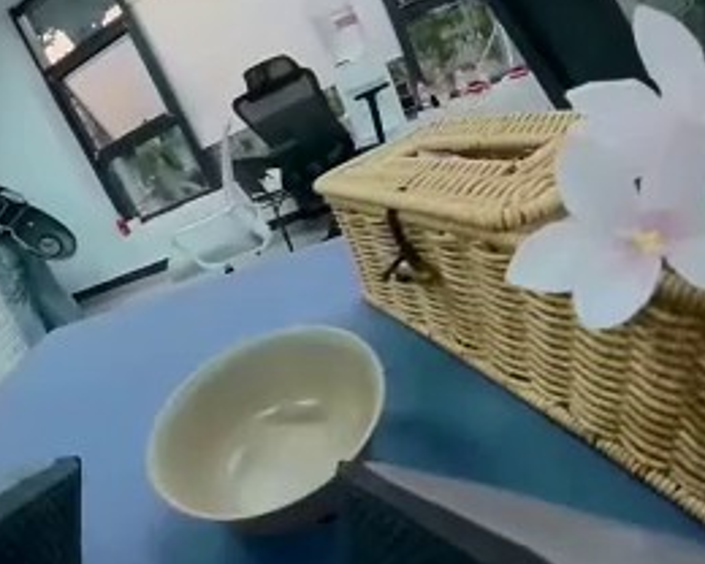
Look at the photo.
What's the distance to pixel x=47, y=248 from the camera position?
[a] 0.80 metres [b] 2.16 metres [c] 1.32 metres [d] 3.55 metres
[b] 2.16 metres
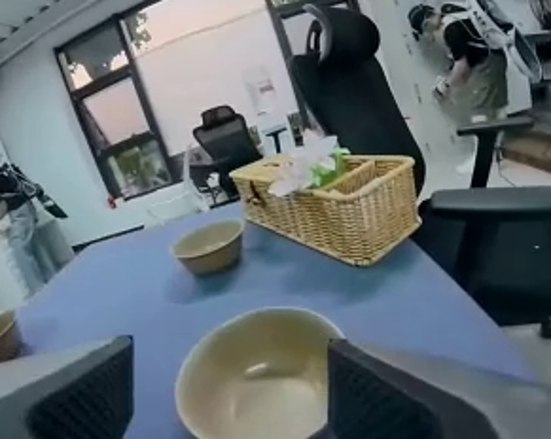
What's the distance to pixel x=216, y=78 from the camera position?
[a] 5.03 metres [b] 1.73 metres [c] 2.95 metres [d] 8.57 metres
[c] 2.95 metres
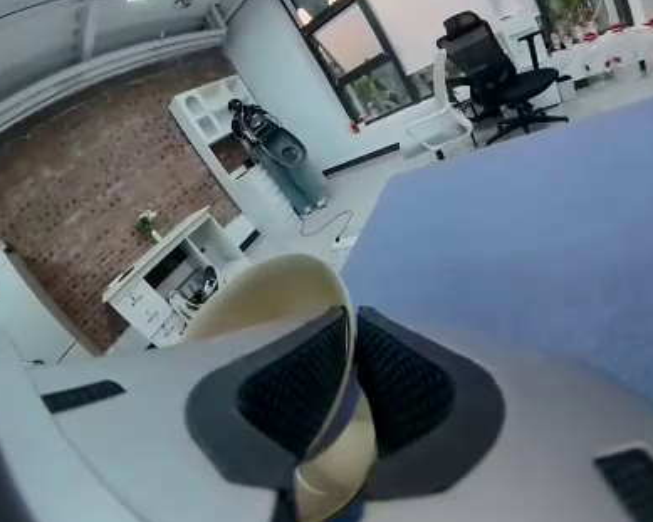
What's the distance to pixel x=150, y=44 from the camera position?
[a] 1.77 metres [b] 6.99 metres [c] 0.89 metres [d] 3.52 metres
[a] 1.77 metres
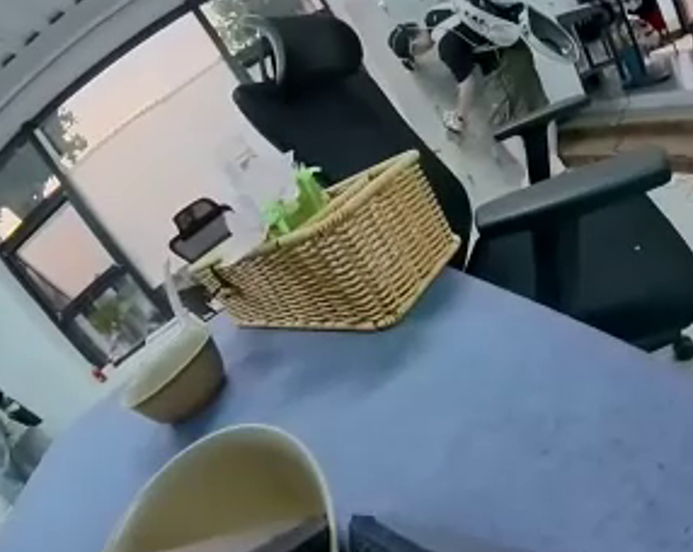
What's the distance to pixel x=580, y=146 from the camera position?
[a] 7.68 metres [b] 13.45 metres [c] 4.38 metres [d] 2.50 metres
[d] 2.50 metres
